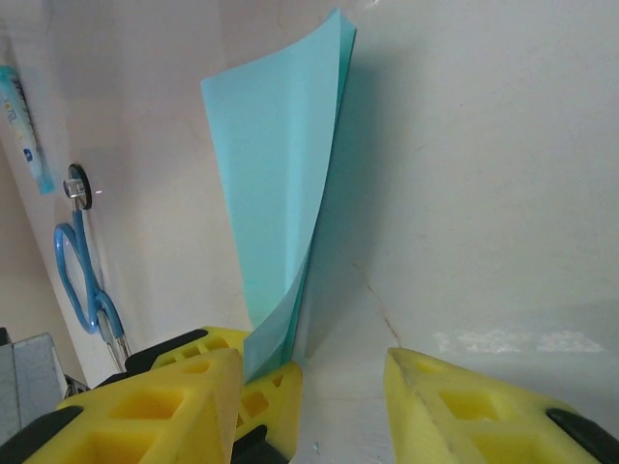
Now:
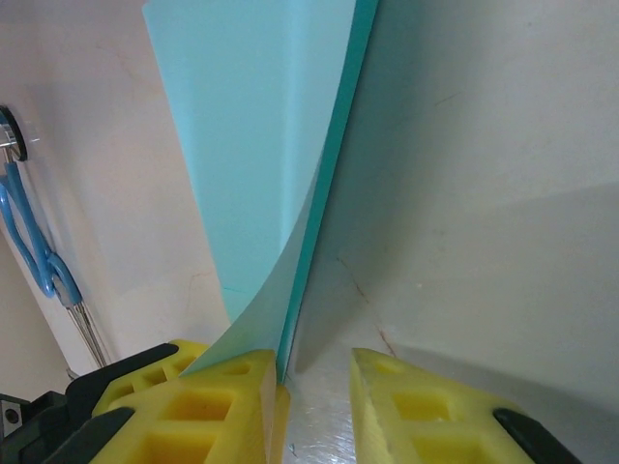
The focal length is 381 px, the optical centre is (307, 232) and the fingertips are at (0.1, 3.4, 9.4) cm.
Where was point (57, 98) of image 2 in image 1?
[128, 156]
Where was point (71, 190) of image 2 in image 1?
[128, 232]
